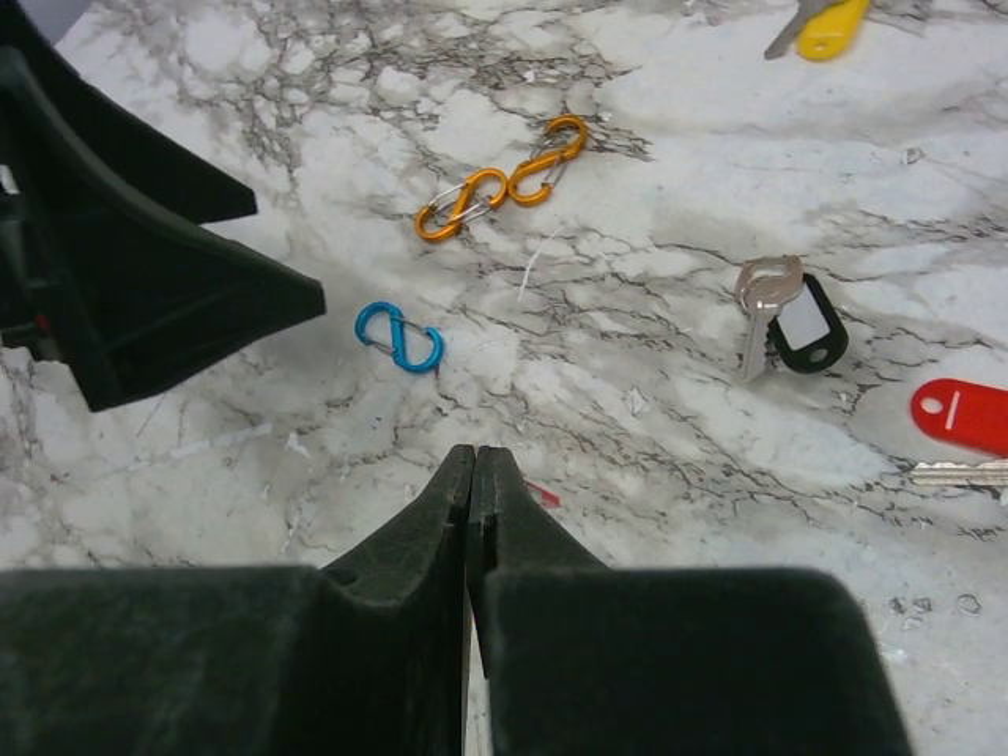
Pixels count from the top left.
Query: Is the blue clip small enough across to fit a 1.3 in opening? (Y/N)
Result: Y
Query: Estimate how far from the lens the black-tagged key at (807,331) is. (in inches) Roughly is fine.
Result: 8 in
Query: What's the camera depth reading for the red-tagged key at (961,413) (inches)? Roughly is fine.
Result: 8 in
